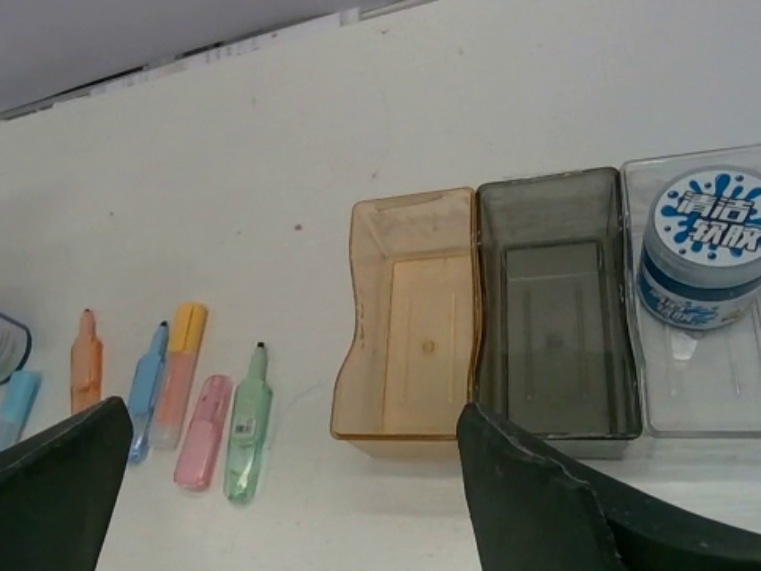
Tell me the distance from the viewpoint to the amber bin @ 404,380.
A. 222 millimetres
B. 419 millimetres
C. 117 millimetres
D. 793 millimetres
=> B.
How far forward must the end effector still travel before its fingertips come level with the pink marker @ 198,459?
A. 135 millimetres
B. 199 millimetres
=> A.
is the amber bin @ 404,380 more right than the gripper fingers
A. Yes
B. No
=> A.
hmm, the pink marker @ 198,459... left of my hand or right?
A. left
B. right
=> A.
